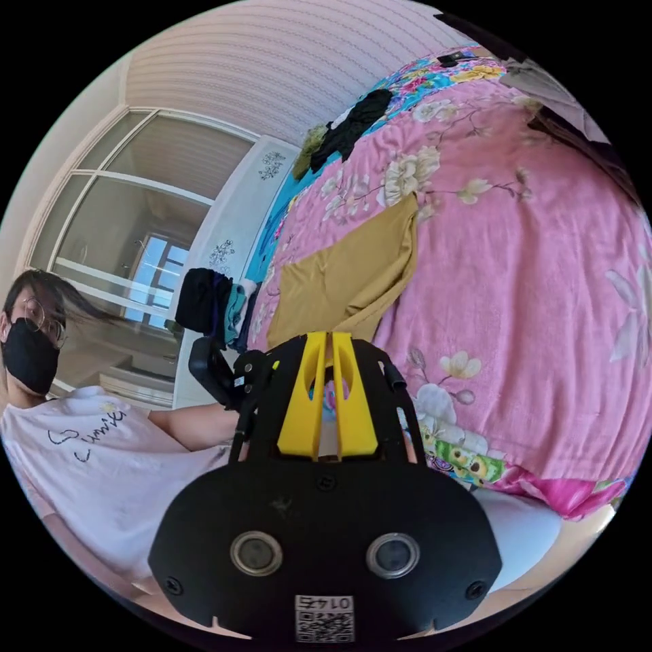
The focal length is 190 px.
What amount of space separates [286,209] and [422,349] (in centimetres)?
139.2

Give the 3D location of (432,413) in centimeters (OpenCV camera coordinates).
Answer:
(13.2, 10.0, 20.1)

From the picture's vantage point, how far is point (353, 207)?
1.538ft

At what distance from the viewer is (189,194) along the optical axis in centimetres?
120.0

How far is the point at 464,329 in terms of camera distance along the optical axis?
0.186 m

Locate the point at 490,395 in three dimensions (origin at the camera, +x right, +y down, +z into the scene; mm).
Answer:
(172, 66, 148)

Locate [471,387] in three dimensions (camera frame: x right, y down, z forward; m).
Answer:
(0.158, 0.060, 0.167)

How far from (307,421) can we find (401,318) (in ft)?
0.774

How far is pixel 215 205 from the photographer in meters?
1.295

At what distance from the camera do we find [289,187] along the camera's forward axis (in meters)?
1.368

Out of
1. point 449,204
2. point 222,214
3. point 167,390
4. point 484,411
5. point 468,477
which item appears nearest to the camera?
point 484,411

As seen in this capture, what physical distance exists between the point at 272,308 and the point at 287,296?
0.158 meters

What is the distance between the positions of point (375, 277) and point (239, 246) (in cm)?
151.3

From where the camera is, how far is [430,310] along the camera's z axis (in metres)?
0.229

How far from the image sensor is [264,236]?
1441 mm

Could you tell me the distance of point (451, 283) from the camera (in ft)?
0.689

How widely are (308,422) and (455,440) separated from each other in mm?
217

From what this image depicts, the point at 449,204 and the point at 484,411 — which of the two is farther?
the point at 449,204

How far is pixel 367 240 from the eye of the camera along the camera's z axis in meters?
0.374

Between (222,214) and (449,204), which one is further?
(222,214)

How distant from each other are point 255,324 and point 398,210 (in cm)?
78.9

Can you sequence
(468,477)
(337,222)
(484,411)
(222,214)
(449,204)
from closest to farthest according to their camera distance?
(484,411), (468,477), (449,204), (337,222), (222,214)

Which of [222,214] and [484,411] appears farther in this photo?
[222,214]
